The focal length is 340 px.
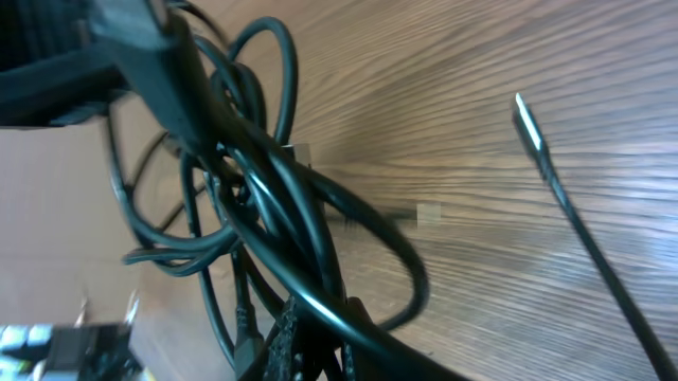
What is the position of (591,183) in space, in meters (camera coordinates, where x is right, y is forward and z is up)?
(0.161, 0.215, 0.003)

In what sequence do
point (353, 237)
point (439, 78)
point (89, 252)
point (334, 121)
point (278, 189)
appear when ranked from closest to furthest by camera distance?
point (278, 189) < point (439, 78) < point (353, 237) < point (334, 121) < point (89, 252)

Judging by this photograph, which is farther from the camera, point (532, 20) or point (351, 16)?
point (351, 16)

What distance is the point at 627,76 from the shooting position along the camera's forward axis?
8.32 inches

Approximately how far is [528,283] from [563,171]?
0.256 feet

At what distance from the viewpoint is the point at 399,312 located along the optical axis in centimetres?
29.6

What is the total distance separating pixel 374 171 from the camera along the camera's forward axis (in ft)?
1.150

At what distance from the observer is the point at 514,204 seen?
0.247m

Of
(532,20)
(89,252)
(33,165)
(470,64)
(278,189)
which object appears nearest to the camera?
(278,189)

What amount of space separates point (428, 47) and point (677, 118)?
197mm

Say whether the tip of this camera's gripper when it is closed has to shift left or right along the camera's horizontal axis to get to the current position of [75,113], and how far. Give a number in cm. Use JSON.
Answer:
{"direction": "left", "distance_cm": 12.2}

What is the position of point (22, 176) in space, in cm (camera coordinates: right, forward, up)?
(-67.5, 73.3, 2.7)

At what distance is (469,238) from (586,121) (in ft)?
0.365

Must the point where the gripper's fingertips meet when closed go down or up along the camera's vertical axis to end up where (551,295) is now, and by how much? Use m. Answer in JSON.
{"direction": "down", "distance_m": 0.034}

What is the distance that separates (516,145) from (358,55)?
221 millimetres

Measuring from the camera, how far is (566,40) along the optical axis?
0.240 meters

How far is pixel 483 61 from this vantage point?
28.4cm

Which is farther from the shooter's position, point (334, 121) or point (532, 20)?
point (334, 121)

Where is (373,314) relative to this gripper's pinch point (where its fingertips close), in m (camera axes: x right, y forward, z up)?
(0.035, 0.225, -0.083)

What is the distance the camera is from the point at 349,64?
412mm

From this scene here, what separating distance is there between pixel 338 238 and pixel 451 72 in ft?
0.649

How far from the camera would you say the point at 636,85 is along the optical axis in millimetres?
207

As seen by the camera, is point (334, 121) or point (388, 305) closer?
point (388, 305)

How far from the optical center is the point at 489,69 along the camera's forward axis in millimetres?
279

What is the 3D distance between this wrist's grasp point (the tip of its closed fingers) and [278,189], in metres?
0.039

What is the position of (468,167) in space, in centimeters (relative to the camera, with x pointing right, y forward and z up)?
(10.7, 27.7, 1.7)

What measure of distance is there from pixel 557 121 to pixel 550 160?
0.028 meters
